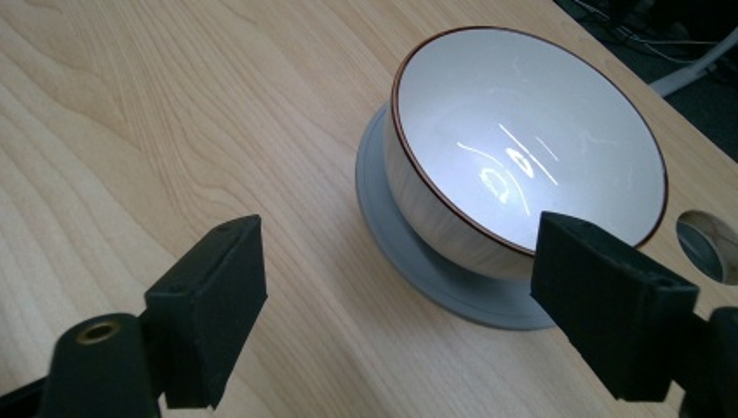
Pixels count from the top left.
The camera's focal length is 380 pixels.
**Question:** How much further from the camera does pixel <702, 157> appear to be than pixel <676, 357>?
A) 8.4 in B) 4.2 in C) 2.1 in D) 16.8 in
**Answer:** A) 8.4 in

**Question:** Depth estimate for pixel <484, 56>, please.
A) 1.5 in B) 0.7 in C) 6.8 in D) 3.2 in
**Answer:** C) 6.8 in

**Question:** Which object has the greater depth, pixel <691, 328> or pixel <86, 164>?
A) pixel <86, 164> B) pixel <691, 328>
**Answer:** A) pixel <86, 164>

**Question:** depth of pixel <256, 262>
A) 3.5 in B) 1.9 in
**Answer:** A) 3.5 in

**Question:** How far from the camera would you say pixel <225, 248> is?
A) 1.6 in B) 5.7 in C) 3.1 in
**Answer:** C) 3.1 in

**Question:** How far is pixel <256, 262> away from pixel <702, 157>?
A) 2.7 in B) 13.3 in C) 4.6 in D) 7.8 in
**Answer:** B) 13.3 in

